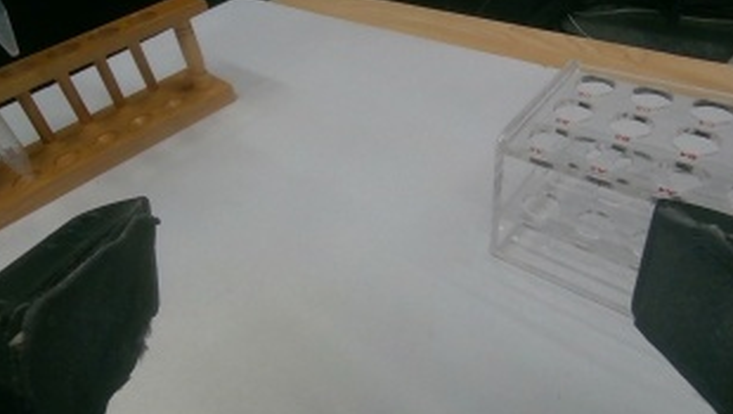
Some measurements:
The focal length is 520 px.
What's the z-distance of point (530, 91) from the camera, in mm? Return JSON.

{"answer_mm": 376}

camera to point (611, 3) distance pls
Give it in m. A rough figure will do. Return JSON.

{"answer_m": 1.88}

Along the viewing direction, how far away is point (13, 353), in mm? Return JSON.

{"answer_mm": 53}

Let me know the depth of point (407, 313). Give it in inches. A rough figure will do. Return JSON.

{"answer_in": 10}

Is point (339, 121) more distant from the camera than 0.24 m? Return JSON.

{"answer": true}

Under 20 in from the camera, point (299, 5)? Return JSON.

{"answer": false}

